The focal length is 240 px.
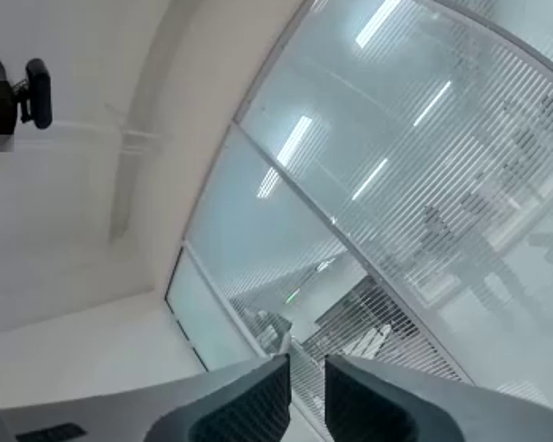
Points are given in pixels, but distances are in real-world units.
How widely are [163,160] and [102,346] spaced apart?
1565 millimetres

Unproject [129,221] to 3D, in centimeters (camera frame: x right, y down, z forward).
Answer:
(-154.5, -1.2, 235.1)

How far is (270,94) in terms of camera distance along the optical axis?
1077 mm

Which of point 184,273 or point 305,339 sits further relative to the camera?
point 184,273

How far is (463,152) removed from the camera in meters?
0.617

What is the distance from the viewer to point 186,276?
66.11 inches

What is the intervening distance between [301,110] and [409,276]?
79.6cm

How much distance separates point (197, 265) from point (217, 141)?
0.799m

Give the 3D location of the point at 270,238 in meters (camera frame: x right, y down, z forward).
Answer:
(-0.031, 0.082, 1.132)

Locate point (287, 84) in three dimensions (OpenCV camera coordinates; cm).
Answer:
(4.0, -61.8, 101.2)

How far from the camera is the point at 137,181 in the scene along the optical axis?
2117mm

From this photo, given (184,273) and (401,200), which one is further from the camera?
(184,273)

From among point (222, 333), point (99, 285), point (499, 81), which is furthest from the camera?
point (99, 285)

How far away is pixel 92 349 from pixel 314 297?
189.6 centimetres

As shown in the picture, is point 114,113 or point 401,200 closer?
point 401,200

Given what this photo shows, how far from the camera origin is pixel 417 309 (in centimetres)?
72.7

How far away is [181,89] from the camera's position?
1536 millimetres

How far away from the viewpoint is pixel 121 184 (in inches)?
78.70

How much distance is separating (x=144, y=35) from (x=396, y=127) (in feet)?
5.589

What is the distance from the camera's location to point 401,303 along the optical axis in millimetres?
762

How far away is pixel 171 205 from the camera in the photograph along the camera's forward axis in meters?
1.696

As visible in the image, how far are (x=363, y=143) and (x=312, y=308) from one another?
2.350ft

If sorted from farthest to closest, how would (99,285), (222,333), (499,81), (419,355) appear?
(99,285) → (222,333) → (419,355) → (499,81)
